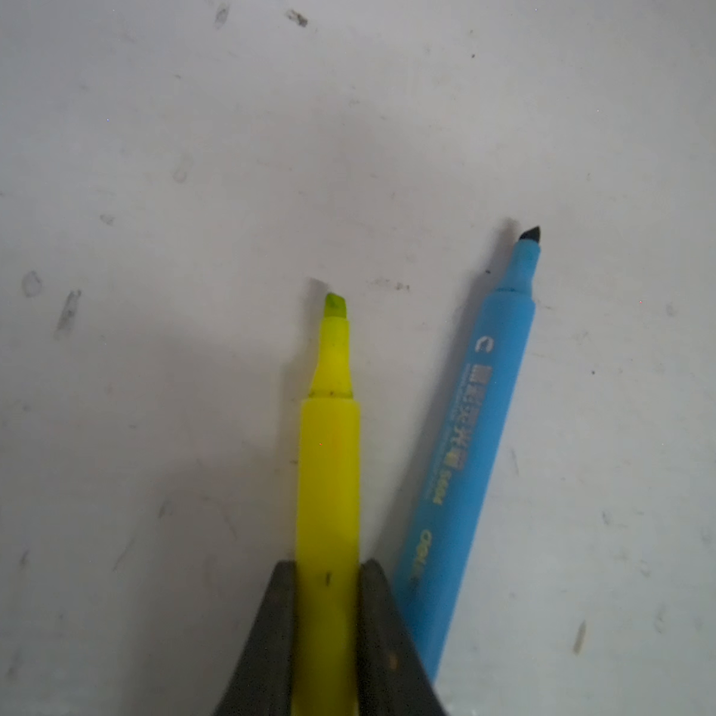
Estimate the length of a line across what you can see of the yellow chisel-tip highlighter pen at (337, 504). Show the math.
Actual span ≈ 1.4 cm
Opposite edges: (298, 504), (359, 505)
Span in the image = √((359 - 298)² + (505 - 504)²) = 61 px
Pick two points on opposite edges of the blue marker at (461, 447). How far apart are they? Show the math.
Actual span ≈ 1.4 cm
Opposite edges: (439, 441), (495, 456)
Span in the image = √((495 - 439)² + (456 - 441)²) = 58 px
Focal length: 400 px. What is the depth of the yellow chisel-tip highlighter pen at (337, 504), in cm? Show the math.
Distance = focal length × actual span / span in the image = 400 × 1.4 / 61 = 9.2 cm
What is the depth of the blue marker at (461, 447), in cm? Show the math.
Distance = focal length × actual span / span in the image = 400 × 1.4 / 58 = 9.7 cm
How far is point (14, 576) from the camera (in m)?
0.086
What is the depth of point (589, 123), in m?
0.148
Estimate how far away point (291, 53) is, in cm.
12.4
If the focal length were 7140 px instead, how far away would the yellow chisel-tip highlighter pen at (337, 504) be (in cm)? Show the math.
Distance = focal length × actual span / span in the image = 7140 × 1.4 / 61 = 163.9 cm
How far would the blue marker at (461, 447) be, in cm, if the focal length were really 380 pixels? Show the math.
Distance = focal length × actual span / span in the image = 380 × 1.4 / 58 = 9.2 cm
